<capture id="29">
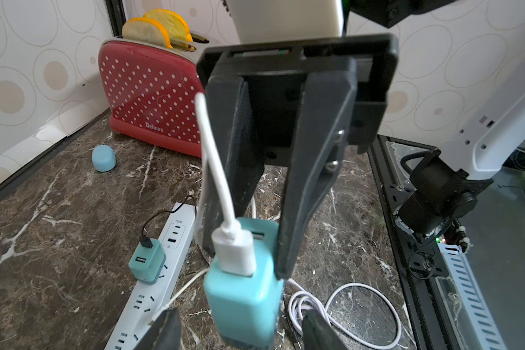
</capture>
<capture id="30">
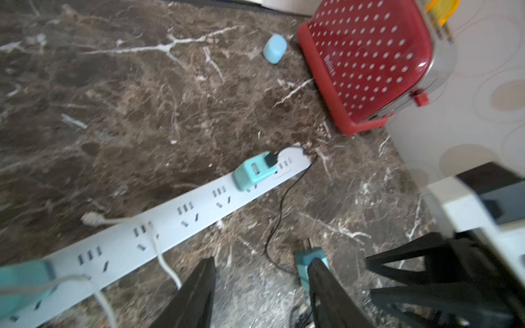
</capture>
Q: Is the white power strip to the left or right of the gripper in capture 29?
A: left
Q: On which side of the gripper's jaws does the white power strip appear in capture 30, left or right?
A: left
